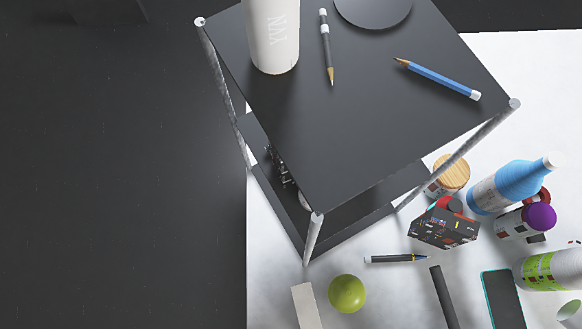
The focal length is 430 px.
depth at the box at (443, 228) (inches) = 32.0
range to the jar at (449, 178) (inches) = 35.7
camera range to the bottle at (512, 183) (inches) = 31.7
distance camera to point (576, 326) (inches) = 31.2
